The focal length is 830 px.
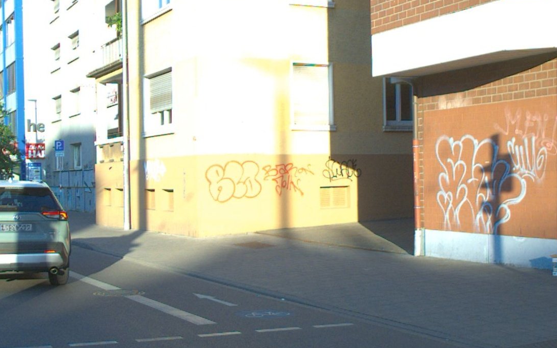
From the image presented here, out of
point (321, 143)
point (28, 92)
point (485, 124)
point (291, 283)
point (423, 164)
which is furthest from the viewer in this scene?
point (28, 92)

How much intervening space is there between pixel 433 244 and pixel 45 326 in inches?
344

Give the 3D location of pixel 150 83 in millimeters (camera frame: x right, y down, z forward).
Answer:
(-4011, -2710, 25862)

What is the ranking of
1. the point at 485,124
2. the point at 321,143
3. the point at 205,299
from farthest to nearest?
the point at 321,143, the point at 485,124, the point at 205,299

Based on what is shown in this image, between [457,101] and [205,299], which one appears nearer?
[205,299]

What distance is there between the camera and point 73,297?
11.6m

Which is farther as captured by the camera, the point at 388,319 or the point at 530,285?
the point at 530,285

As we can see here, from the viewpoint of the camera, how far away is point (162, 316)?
9.86 m

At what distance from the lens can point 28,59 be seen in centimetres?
5687

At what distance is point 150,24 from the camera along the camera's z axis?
82.7 feet

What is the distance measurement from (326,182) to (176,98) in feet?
15.9

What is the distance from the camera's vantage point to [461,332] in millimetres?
8646

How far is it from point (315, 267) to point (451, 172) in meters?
3.09

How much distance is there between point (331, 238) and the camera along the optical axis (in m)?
19.7

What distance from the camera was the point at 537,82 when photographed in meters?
13.4

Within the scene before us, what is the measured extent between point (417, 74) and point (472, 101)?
1560mm

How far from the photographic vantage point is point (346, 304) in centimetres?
1074

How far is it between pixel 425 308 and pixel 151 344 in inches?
144

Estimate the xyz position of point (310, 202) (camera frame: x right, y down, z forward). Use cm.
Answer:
(91, 76, 2340)

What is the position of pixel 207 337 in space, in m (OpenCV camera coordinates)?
(-0.73, 1.59, 8.42)

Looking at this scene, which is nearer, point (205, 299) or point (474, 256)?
point (205, 299)

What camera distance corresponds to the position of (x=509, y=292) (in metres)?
11.0

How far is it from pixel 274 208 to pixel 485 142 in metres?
9.27
